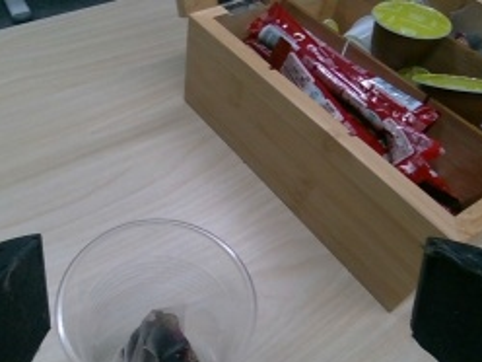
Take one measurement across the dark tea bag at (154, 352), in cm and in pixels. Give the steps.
Physical span ≈ 3.7 cm
Opposite edges: (121, 352), (193, 352)
Span in pixels = 193 − 121 = 72 px
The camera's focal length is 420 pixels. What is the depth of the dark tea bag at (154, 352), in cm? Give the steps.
Depth = focal length × physical span / span in pixels = 420 × 3.7 / 72 = 21.6 cm
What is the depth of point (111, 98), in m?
0.358
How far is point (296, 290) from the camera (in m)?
0.261
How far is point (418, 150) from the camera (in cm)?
23.7
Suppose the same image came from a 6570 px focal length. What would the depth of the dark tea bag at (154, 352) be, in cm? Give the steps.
Depth = focal length × physical span / span in pixels = 6570 × 3.7 / 72 = 337.6 cm
